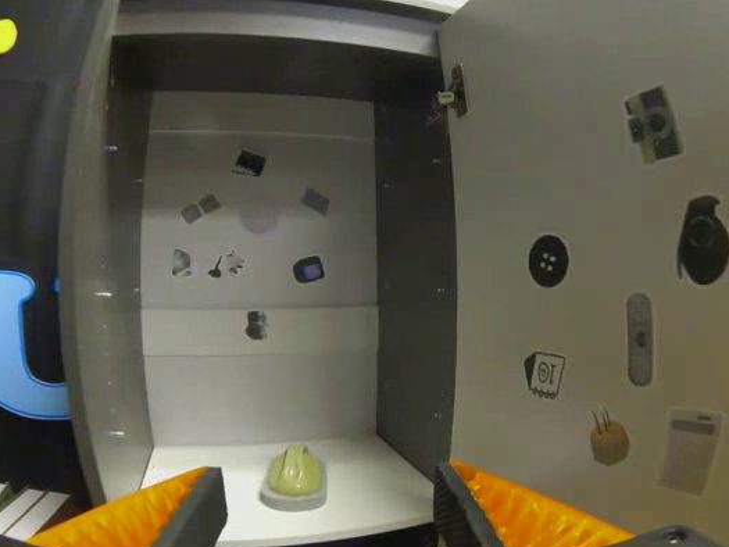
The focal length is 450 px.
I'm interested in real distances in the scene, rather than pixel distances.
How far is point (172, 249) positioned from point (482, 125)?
449 millimetres

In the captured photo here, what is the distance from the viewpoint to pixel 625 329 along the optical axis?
22.9 centimetres

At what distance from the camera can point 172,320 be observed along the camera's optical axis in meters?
0.58

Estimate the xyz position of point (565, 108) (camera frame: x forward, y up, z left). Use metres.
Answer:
(0.270, 0.129, -0.144)

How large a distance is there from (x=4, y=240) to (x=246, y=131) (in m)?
0.45

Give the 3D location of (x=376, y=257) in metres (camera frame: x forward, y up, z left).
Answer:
(0.683, 0.028, -0.020)

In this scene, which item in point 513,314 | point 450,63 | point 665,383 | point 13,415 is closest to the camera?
point 665,383

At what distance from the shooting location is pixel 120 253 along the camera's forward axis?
0.43 m

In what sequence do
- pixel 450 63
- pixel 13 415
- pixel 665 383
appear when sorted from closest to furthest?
pixel 665 383 → pixel 450 63 → pixel 13 415

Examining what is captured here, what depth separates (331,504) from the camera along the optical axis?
425 mm

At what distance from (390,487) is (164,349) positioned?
0.37m

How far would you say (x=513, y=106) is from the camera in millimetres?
326

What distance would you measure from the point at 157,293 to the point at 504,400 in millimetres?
477

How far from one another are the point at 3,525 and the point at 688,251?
696mm

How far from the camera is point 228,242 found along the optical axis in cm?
61.4

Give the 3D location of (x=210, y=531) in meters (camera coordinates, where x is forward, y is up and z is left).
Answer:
(0.119, -0.099, 0.049)

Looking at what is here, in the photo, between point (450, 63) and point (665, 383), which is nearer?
point (665, 383)

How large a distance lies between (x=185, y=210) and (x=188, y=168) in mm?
71

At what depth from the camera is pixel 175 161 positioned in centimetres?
58.5

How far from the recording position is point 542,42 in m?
0.28

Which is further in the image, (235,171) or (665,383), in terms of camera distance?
(235,171)

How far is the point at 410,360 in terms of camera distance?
21.71 inches
